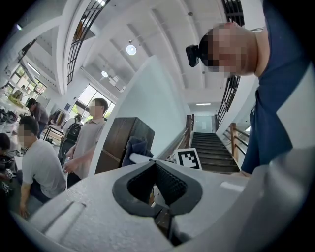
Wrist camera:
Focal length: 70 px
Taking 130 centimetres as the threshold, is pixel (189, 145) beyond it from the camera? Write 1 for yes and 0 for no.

1

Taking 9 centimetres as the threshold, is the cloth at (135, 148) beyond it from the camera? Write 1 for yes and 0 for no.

1

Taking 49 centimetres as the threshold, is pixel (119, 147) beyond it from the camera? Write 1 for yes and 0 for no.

0

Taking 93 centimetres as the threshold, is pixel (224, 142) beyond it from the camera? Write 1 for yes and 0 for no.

1

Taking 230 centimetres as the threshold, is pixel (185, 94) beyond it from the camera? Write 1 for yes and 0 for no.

1

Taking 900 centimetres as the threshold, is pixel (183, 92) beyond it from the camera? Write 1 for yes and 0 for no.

0

